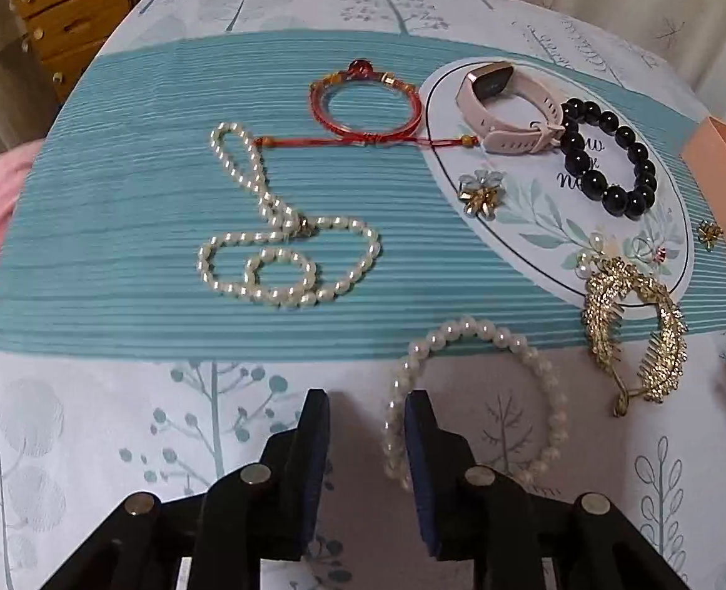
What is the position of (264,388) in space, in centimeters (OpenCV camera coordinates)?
(-3.4, 3.2, 12.7)

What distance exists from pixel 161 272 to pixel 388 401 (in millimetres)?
102

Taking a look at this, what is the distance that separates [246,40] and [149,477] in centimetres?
25.7

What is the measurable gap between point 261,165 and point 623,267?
0.184 m

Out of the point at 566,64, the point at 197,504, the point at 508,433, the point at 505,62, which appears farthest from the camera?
the point at 566,64

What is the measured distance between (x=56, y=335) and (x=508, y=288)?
194 mm

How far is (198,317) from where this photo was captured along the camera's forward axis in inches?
5.30

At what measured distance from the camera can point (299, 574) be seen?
0.102 m

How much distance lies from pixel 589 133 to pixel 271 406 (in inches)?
9.73

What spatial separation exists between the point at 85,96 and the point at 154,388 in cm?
21.2

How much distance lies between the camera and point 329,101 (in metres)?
0.188

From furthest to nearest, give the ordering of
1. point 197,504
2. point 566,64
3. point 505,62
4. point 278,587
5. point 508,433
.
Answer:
point 566,64 > point 505,62 > point 508,433 > point 278,587 > point 197,504

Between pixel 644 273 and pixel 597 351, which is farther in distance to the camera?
pixel 644 273

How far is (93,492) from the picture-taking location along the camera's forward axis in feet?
0.338

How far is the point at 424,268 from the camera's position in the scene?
5.98 inches

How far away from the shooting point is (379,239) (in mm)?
155

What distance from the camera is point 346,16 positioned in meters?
0.234

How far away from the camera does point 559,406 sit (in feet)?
0.439

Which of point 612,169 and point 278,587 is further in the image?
point 612,169

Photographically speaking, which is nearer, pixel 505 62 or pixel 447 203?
pixel 447 203

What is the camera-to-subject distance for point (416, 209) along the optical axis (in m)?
0.163

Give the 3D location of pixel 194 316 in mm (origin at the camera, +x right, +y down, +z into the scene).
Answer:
(-63, 8, 135)

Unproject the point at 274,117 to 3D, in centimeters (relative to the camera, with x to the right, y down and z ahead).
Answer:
(-4.5, -9.2, 17.9)
